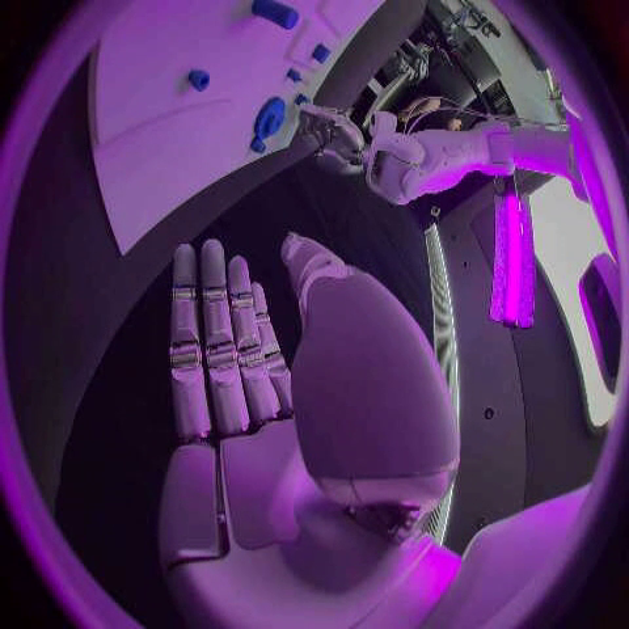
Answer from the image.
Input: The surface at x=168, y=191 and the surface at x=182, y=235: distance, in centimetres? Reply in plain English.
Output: About 10.7 centimeters, straight-line.
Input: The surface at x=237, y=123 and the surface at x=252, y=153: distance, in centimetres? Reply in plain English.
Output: About 8.7 centimeters, straight-line.
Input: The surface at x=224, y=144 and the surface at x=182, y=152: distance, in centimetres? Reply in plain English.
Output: About 6.9 centimeters, straight-line.
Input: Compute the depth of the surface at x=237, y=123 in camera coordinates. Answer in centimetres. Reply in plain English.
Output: About 16.8 centimeters from the camera.
